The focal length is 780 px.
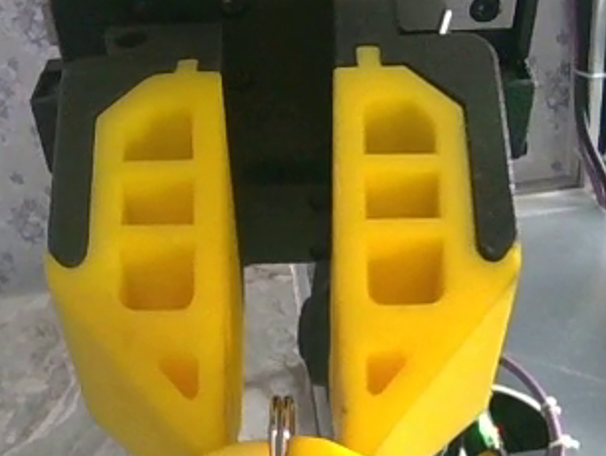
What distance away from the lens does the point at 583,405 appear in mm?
524

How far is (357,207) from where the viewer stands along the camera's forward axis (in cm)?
11.1

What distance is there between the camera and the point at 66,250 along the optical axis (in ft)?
0.356

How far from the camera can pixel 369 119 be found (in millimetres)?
122

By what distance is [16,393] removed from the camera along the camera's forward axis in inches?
23.01

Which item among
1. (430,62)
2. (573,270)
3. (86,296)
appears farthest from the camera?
(573,270)

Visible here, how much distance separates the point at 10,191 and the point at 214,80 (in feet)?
2.196

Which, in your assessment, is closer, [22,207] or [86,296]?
[86,296]

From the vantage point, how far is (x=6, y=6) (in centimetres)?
65.0

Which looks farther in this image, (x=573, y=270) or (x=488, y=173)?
(x=573, y=270)

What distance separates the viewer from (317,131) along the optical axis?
15.5cm

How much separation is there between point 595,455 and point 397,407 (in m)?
0.440

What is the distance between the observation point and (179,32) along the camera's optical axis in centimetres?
13.5

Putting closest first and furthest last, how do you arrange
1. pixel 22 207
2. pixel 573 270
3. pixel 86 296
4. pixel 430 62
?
1. pixel 86 296
2. pixel 430 62
3. pixel 573 270
4. pixel 22 207

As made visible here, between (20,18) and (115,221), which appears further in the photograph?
(20,18)

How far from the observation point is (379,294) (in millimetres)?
114

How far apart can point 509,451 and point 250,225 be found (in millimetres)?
395

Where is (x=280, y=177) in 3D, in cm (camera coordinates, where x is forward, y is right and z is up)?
(16.2, -0.5, 1.1)

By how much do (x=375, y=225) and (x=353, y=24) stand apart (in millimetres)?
39

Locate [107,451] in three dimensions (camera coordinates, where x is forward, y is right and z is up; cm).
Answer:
(52.6, -13.2, -15.1)

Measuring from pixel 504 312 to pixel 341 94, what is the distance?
41mm

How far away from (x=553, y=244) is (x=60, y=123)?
0.618 metres

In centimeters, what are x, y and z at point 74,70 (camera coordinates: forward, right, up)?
(12.5, -3.8, 2.6)
